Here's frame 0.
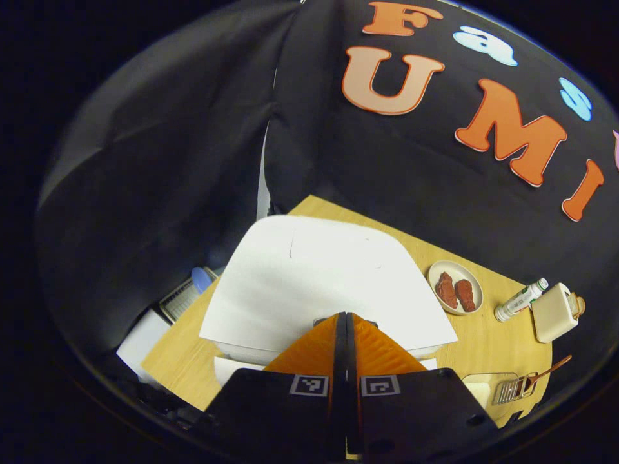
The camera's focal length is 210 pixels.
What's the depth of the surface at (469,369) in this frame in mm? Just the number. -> 248
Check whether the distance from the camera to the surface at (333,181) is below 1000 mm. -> yes
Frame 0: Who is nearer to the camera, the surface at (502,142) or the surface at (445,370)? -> surface at (445,370)
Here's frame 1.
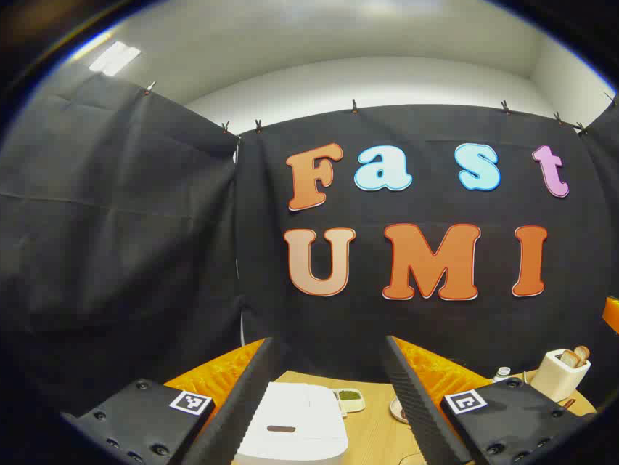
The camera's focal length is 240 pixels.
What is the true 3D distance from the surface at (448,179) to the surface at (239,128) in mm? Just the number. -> 1326
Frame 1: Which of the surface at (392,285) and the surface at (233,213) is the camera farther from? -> surface at (233,213)
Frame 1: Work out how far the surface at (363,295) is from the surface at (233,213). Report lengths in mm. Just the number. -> 813
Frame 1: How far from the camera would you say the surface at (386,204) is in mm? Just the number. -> 854
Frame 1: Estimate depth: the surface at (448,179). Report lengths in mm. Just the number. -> 751
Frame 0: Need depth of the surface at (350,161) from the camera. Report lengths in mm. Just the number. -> 701
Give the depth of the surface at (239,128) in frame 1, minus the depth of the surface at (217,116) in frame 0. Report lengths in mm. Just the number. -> 849
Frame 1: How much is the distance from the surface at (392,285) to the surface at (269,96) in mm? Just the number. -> 1615
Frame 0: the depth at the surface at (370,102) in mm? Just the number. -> 529
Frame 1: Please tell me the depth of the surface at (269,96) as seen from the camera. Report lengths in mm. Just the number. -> 1419
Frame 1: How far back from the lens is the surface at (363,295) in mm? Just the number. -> 834
